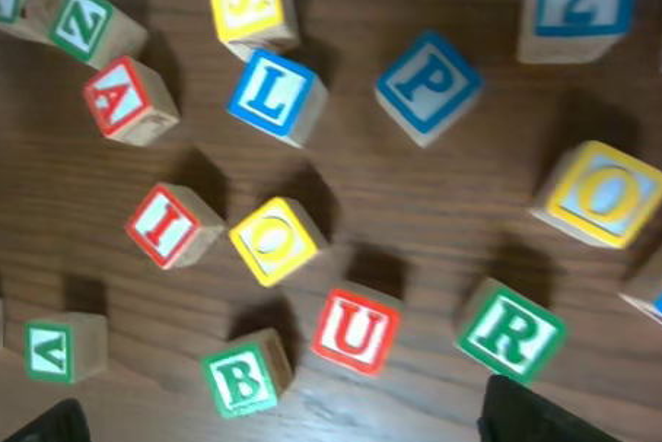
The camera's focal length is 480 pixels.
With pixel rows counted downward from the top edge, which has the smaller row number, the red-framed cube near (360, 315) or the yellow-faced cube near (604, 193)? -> The yellow-faced cube
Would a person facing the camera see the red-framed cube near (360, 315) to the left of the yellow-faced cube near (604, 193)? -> No
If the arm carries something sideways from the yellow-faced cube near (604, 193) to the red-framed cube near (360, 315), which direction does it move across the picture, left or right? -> Left
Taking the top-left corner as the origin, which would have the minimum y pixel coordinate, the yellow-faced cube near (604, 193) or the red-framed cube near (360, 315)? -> The yellow-faced cube
